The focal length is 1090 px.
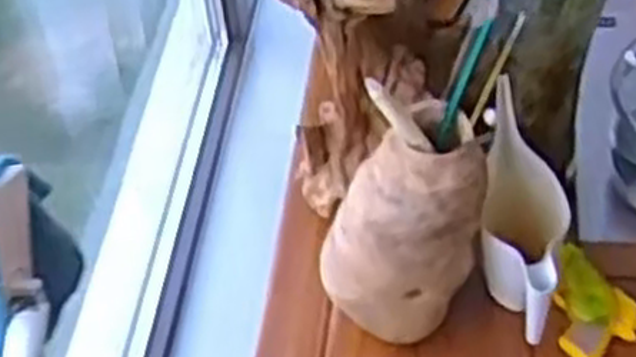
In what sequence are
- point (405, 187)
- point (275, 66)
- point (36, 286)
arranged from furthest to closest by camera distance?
point (275, 66) → point (36, 286) → point (405, 187)

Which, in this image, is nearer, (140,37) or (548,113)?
(548,113)

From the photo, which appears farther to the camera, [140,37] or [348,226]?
[140,37]

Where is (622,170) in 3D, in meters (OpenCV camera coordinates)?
(0.281, -0.007, 1.003)

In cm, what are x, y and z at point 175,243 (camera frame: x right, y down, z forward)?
(-21.3, 9.7, 163.5)

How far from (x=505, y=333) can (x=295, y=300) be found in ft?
0.598

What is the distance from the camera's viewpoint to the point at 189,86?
187.6 cm

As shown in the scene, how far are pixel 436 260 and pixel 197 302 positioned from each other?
836 mm

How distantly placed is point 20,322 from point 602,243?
1.822 feet

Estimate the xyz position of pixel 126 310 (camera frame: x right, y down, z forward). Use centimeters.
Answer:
(-27.6, 19.0, 158.7)

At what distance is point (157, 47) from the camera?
2.020 meters

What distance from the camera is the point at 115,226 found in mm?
1752

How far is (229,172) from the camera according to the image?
68.65 inches

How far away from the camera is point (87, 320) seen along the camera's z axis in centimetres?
165.4

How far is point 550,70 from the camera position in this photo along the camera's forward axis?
2.963ft

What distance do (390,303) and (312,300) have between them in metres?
0.110

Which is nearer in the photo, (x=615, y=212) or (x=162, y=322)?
(x=615, y=212)

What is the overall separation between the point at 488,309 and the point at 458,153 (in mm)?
189

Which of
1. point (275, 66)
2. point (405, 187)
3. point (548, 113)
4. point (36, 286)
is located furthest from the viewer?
point (275, 66)

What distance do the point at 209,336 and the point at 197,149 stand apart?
325 mm

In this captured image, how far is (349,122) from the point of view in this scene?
3.088ft

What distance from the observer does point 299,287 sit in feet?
3.143

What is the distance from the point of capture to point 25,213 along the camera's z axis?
1.045m
